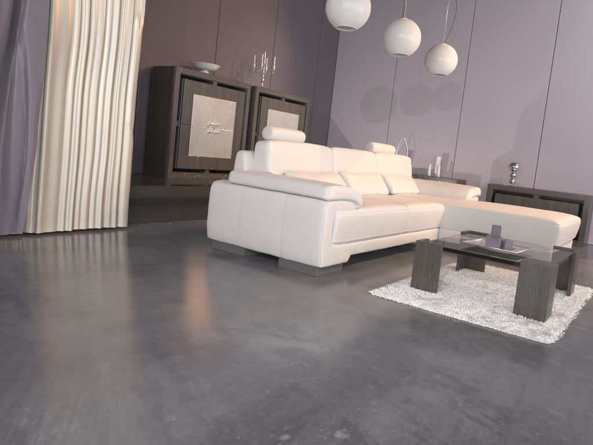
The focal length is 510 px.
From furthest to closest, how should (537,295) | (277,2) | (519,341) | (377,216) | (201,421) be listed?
(277,2) > (377,216) > (537,295) > (519,341) > (201,421)

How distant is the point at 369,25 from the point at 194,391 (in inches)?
268

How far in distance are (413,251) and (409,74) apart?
368 cm

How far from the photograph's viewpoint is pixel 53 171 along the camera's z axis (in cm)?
326

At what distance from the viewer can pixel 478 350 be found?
2.03 meters

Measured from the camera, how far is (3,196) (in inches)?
118

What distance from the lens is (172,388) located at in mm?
1460

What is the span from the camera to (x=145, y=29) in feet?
16.4

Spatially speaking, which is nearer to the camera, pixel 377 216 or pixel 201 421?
pixel 201 421

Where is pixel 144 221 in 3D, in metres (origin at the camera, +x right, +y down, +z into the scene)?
(-1.21, 0.19, 4.08)

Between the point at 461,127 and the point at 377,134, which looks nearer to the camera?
the point at 461,127

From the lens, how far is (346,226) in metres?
3.01

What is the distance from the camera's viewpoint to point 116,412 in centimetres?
130

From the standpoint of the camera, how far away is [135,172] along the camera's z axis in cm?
515

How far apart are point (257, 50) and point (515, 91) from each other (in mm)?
3195

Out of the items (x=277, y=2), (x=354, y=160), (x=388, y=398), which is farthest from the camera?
(x=277, y=2)

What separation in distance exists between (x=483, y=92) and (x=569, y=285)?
12.9 ft

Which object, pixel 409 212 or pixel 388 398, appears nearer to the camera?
pixel 388 398

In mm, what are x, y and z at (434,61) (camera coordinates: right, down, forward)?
(1286, -1266, 4776)

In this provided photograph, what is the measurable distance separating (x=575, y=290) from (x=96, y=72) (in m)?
3.41

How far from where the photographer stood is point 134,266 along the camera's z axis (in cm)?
273

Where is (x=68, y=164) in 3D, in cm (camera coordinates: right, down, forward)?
(-148, -21, 333)

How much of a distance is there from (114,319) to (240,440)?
35.4 inches
